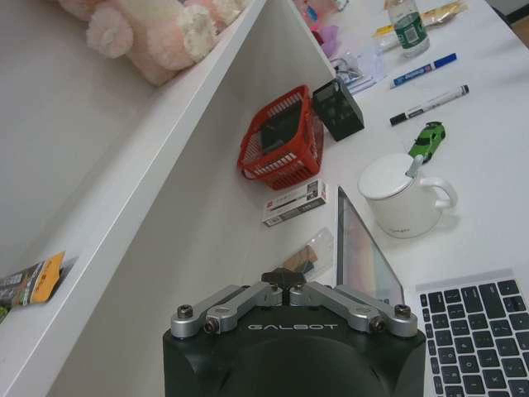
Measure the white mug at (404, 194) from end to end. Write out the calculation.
Physical size ~ 12.2 cm
Edge pixels: (374, 163), (434, 225)
Size in the image = sqrt((434 - 374)**2 + (225 - 163)**2) = 86 px
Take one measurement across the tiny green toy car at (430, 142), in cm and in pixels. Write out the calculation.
Physical size ~ 3.6 cm
Edge pixels: (419, 135), (437, 147)
Size in the image = sqrt((437 - 419)**2 + (147 - 135)**2) = 22 px
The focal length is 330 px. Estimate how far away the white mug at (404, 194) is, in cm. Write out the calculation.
Distance = focal length * physical size / size in the image = 330 * 12.2 / 86 = 46.8 cm
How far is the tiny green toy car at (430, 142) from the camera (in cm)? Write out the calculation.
Distance = focal length * physical size / size in the image = 330 * 3.6 / 22 = 54.0 cm
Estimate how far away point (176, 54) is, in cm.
45.4
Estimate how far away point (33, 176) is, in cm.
40.9
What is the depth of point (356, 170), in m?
0.647
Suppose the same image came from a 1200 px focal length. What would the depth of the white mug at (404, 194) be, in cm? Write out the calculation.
Distance = focal length * physical size / size in the image = 1200 * 12.2 / 86 = 170.2 cm
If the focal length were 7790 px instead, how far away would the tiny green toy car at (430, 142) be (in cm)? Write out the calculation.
Distance = focal length * physical size / size in the image = 7790 * 3.6 / 22 = 1274.7 cm
